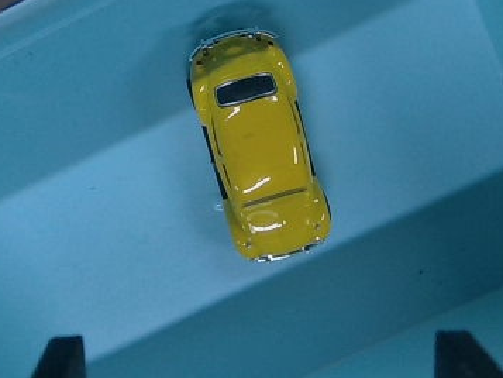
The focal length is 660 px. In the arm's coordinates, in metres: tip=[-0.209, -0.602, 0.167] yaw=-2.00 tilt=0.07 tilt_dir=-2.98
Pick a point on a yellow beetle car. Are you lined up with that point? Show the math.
Yellow beetle car: pixel (241, 76)
Going straight down, the gripper lands at: (223, 199)
Gap right in the image ≈ 0.008 m
Gap up in the image ≈ 0.055 m
Image right, in the arm's axes = (cos(yaw), sin(yaw)) = (cos(-2.00), sin(-2.00)) = (-0.416, -0.909)
Image up, in the arm's axes = (-sin(yaw), cos(yaw)) = (0.909, -0.416)
Move = gap right × image right + gap up × image up = 0.008 × (-0.416, -0.909) + 0.055 × (0.909, -0.416) = (0.047, -0.030) m
New position = tip + move = (-0.209, -0.602) + (0.047, -0.030) = (-0.162, -0.632) m
Length of the move = √(0.047² + (-0.030)²) = 0.056 m
Lined up (within 0.02 m)? 0.056 ≥ 0.02, so no
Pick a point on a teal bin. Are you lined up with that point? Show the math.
Teal bin: pixel (3, 195)
Going straight down, the gripper lands at: (223, 199)
Gap right in the image ≈ -0.104 m
Gap up in the image ≈ -0.004 m
Image right, in the arm's axes = (cos(yaw), sin(yaw)) = (cos(-2.00), sin(-2.00)) = (-0.416, -0.909)
Image up, in the arm's axes = (-sin(yaw), cos(yaw)) = (0.909, -0.416)
Move = gap right × image right + gap up × image up = -0.104 × (-0.416, -0.909) + (-0.004) × (0.909, -0.416) = (0.040, 0.096) m
New position = tip + move = (-0.209, -0.602) + (0.040, 0.096) = (-0.169, -0.506) m
Length of the move = √(0.040² + 0.096²) = 0.104 m
Lined up (within 0.02 m)? 0.104 ≥ 0.02, so no
